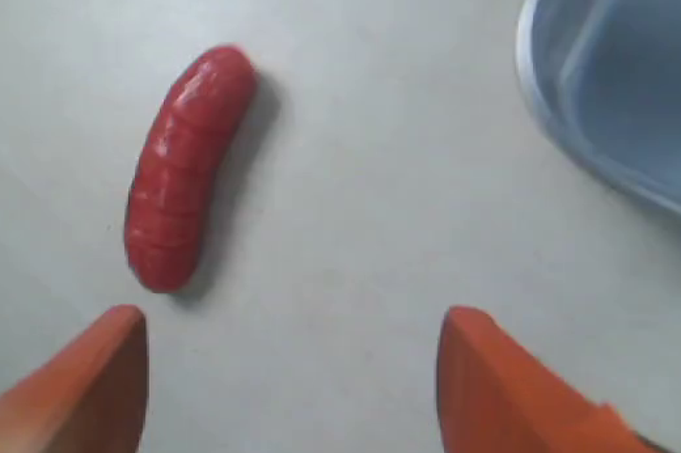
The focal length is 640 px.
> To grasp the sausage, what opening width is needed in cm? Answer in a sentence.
Edge to edge, the sausage spans 2.8 centimetres.
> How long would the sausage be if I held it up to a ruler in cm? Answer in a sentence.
The overall length of the sausage works out to 9.1 centimetres.
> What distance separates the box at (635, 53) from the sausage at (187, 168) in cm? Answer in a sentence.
The distance from the box to the sausage is 15.5 centimetres.
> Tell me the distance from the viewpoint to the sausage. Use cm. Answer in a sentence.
The sausage is at a depth of 22.9 centimetres.
